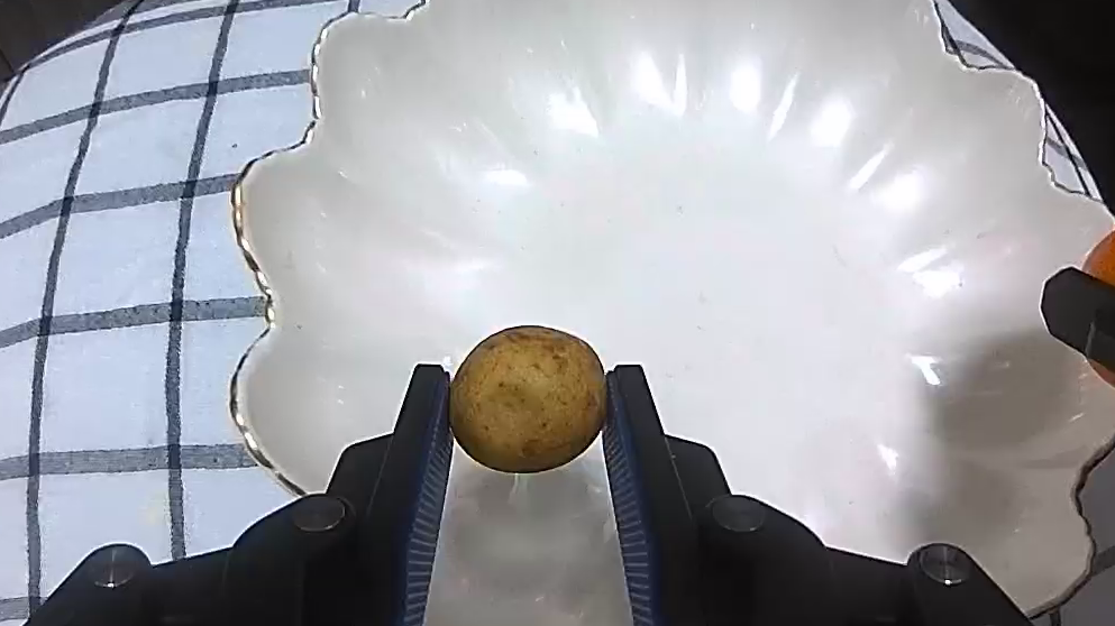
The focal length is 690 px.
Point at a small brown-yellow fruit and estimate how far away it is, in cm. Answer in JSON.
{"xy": [528, 397], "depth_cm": 10.6}
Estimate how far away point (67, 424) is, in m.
0.20
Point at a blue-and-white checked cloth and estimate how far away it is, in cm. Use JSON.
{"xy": [84, 233], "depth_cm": 24.1}
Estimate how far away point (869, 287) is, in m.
0.24
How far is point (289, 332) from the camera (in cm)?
17.4
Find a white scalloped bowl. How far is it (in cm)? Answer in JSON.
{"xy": [704, 166], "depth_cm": 26.6}
